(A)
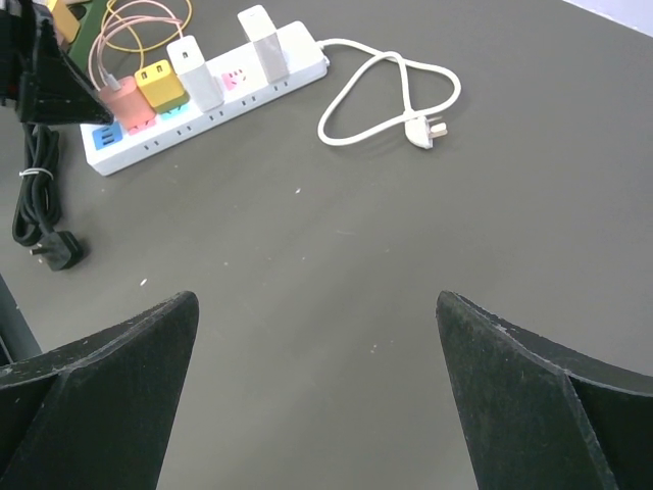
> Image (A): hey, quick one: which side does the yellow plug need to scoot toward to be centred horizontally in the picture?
right
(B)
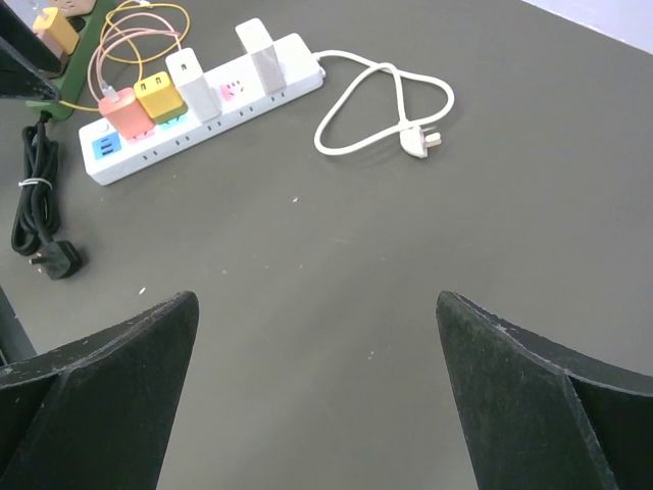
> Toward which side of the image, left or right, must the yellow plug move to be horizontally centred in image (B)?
right
